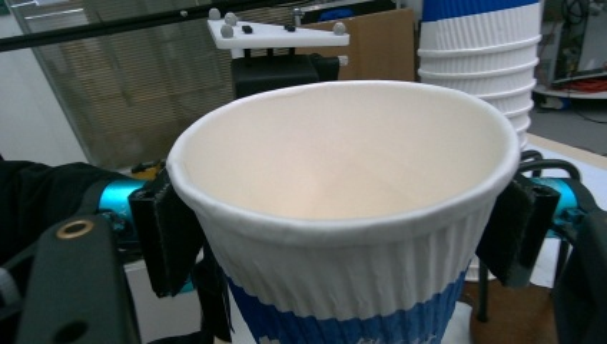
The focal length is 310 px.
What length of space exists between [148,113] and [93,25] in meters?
1.44

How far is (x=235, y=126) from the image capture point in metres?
0.09

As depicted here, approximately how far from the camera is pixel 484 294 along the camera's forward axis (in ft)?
0.74

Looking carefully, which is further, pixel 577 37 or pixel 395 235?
pixel 577 37

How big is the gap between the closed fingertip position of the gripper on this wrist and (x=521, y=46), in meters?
0.18

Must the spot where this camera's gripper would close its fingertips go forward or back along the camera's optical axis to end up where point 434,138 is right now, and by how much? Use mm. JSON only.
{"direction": "back", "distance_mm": 24}

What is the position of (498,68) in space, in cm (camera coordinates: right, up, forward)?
(13.0, 6.9, 20.5)

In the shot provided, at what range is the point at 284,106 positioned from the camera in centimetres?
9.6

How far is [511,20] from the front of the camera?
199 mm

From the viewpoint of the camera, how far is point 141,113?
2.43 metres

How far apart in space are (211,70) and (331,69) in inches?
96.62

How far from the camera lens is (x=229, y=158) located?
3.38 inches

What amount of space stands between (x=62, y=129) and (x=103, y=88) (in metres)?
0.45

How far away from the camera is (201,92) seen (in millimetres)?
2448

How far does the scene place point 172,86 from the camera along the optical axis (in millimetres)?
2391

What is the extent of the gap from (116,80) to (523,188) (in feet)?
8.94

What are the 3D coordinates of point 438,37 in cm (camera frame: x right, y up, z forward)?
(9.7, 9.6, 22.2)

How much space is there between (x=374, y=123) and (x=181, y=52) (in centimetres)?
253.6

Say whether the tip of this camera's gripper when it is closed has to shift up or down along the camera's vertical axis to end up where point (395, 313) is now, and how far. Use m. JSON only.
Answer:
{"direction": "down", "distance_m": 0.020}

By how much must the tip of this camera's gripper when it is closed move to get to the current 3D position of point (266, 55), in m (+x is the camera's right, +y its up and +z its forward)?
(-0.027, 0.065, 0.043)

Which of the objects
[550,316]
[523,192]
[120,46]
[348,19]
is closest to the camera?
[523,192]

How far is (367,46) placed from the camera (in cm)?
180.3

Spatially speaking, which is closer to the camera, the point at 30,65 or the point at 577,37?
the point at 30,65

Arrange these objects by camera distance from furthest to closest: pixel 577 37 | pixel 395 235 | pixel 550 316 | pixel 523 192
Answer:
pixel 577 37 → pixel 550 316 → pixel 523 192 → pixel 395 235

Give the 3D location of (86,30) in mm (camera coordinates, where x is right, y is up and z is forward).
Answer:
(-776, 502, 1103)

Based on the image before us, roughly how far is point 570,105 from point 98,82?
3580 mm

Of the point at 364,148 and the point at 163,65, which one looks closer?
the point at 364,148
